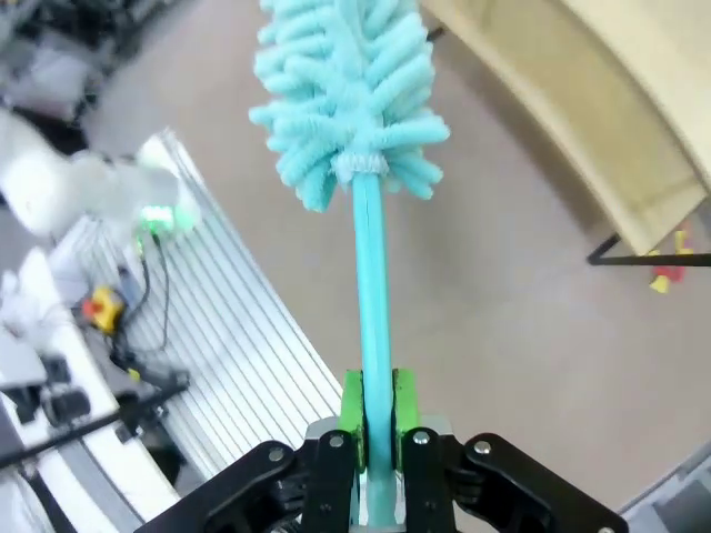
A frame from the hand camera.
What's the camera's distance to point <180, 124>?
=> 0.63 m
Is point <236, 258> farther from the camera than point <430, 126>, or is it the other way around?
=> point <236, 258>
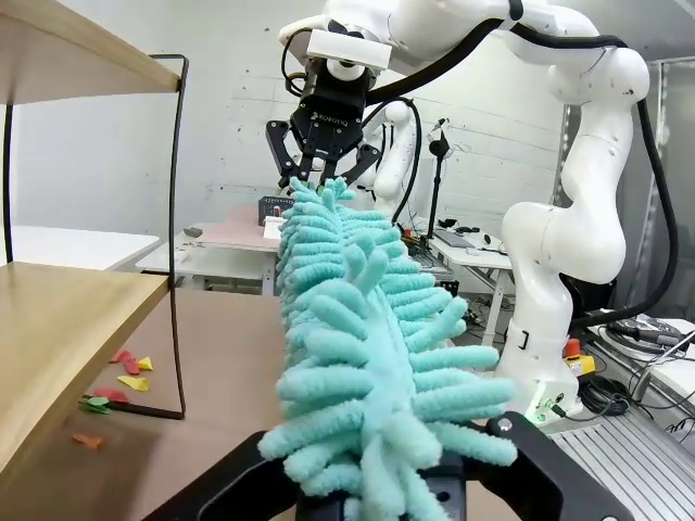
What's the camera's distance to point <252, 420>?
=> 0.40 m
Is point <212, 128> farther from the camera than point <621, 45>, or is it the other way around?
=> point <212, 128>
